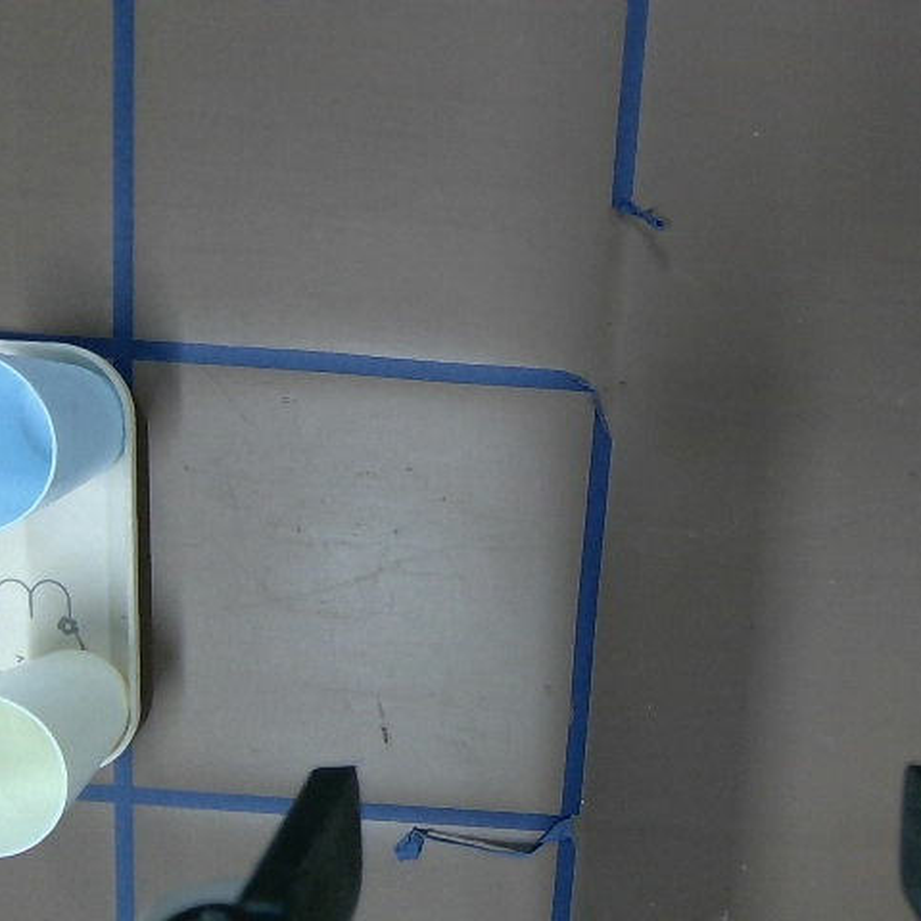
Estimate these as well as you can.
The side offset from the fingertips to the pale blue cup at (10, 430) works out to 291 mm left.
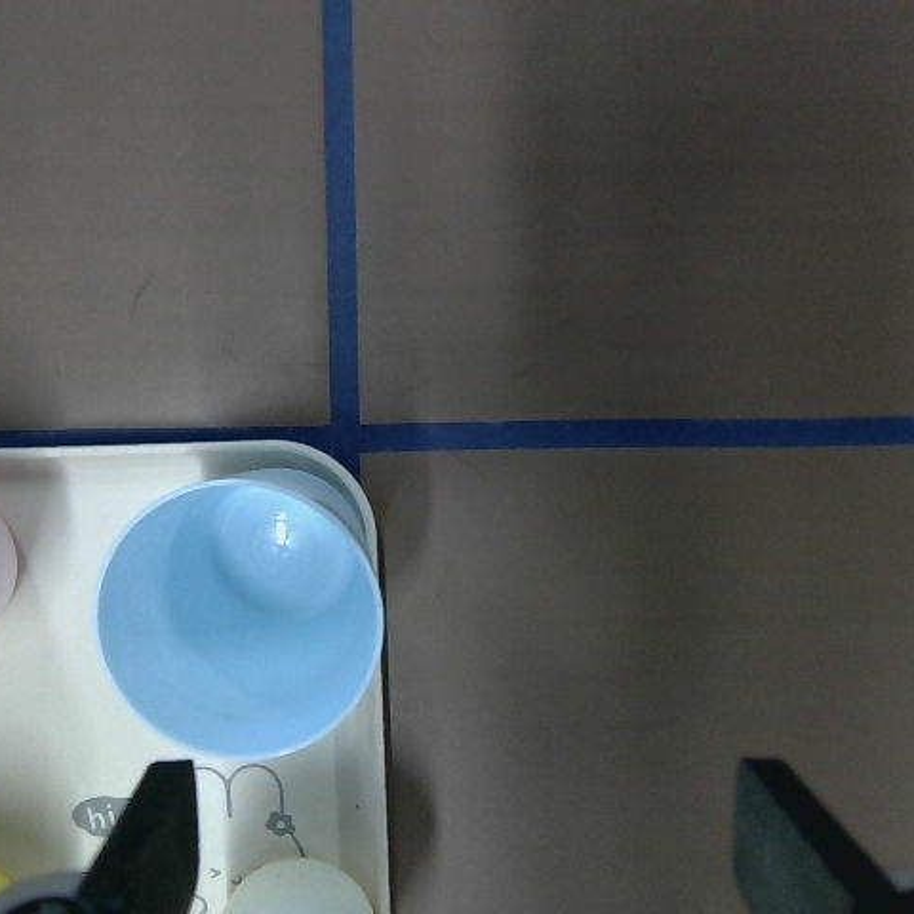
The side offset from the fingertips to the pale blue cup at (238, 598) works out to 73 mm left.
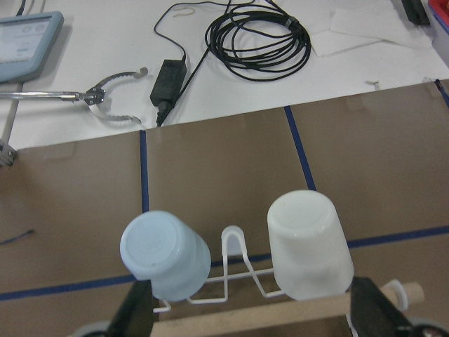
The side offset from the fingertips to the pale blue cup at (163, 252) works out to 64 mm left.
